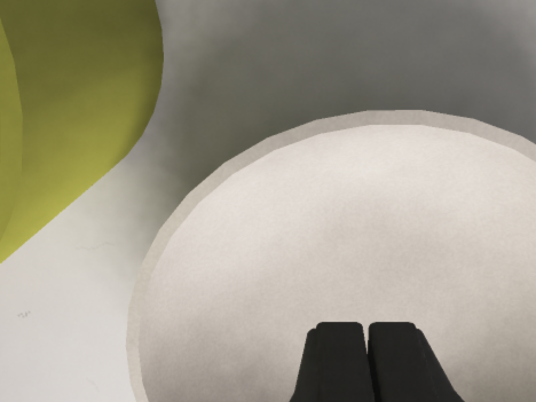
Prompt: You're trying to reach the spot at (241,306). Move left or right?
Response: left

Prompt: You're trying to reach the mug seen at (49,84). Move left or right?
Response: left

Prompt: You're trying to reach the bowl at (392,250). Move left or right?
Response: right

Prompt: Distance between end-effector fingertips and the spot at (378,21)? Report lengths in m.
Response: 0.085

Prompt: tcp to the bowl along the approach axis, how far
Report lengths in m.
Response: 0.057

